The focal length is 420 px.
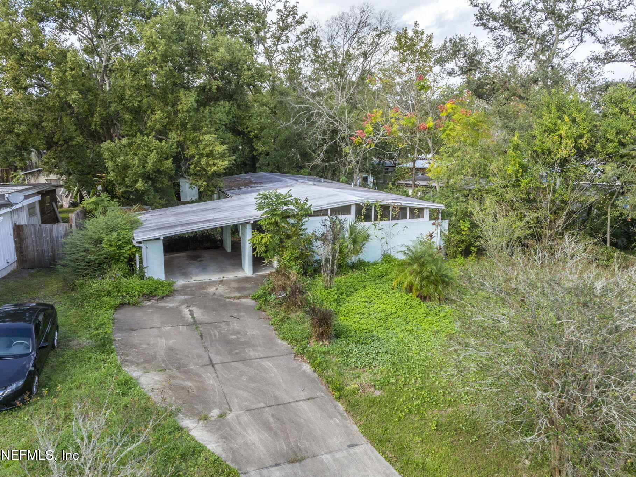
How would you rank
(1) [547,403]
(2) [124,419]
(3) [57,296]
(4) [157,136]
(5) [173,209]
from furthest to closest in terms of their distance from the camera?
(4) [157,136], (5) [173,209], (3) [57,296], (2) [124,419], (1) [547,403]

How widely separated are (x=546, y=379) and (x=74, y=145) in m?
21.0

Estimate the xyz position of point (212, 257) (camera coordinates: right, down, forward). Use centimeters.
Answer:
(-432, 78, 1717)

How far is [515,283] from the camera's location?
627 centimetres

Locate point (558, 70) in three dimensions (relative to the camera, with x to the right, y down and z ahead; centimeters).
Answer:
(1303, -912, 2302)

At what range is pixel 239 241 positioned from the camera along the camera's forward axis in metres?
19.5

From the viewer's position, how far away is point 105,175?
20.0 m

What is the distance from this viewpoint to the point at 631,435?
5.00 metres

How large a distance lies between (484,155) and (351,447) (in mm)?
15700

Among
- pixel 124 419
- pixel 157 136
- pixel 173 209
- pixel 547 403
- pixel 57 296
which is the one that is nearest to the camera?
pixel 547 403

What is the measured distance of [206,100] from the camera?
26.5 metres

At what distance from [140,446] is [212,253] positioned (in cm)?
1210

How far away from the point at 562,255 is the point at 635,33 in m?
21.9

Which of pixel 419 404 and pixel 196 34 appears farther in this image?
pixel 196 34

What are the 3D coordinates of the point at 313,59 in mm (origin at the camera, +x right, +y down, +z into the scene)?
(-325, -13994, 33029)

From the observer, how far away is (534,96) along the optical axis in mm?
19832

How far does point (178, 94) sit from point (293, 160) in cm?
1102

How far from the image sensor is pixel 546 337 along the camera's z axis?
5408 millimetres

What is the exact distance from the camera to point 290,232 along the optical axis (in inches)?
548

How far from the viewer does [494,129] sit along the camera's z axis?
23610mm

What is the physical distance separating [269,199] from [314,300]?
396 cm

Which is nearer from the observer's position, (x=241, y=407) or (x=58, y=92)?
(x=241, y=407)

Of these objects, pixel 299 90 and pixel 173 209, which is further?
pixel 299 90
